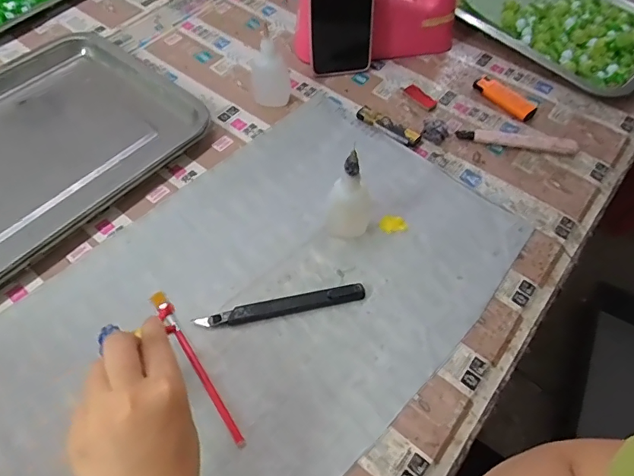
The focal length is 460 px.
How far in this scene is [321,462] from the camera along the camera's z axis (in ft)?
1.136

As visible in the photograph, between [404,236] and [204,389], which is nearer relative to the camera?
[204,389]

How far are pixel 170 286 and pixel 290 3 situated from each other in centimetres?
47.1

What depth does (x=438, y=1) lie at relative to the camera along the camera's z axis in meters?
0.569

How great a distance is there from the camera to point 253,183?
50.3 cm

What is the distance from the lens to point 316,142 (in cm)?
54.0

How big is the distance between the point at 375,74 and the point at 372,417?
42.6cm

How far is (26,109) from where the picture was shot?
0.543 m

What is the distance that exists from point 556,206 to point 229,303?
348mm

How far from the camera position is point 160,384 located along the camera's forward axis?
0.266 m

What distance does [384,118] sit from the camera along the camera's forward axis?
0.536 m

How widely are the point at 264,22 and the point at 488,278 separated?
476mm

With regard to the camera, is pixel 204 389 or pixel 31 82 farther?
pixel 31 82

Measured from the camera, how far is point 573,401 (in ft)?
3.641

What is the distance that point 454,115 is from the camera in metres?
0.556

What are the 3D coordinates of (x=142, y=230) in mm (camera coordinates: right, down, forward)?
(-175, -7, 463)

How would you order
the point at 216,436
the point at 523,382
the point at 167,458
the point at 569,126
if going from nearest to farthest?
the point at 167,458 → the point at 216,436 → the point at 569,126 → the point at 523,382

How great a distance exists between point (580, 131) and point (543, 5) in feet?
0.770

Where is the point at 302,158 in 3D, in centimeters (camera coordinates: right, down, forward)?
(-1.7, -9.1, 52.8)

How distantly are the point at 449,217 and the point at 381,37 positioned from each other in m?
0.256

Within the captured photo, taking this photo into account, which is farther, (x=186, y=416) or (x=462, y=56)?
(x=462, y=56)

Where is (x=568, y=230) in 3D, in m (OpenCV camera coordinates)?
(0.255, -0.008, 0.469)

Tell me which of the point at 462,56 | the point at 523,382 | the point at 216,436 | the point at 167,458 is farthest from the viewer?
the point at 523,382
